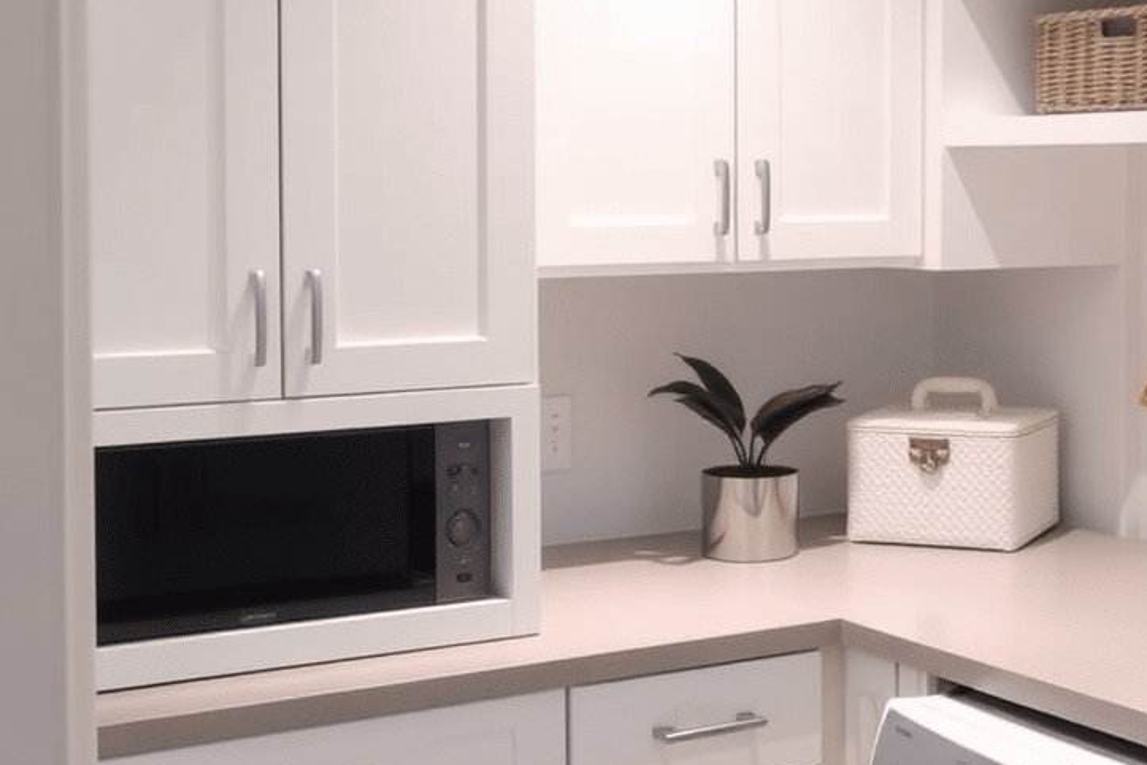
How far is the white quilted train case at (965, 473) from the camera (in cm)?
294.1
